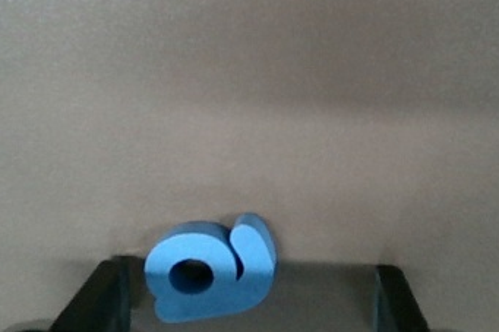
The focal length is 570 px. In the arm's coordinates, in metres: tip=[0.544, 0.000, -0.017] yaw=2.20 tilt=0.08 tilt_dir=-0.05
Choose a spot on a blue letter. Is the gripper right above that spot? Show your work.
Blue letter: pixel (212, 265)
Going straight down, the gripper lands at: (249, 304)
Error right in the image ≈ -0.007 m
Error up in the image ≈ 0.020 m
Image right, in the arm's axes = (cos(yaw), sin(yaw)) = (cos(2.20), sin(2.20)) = (-0.589, 0.808)
Image up, in the arm's axes = (-sin(yaw), cos(yaw)) = (-0.808, -0.589)
Move = error right * image right + error up * image up = -0.007 * (-0.589, 0.808) + 0.020 * (-0.808, -0.589) = (-0.012, -0.017) m
New position = tip + move = (0.544, 0.000) + (-0.012, -0.017) = (0.532, -0.017) m
Length of the move = sqrt((-0.012)^2 + (-0.017)^2) = 0.021 m
Lined up (within 0.02 m)? 0.021 >= 0.02, so no
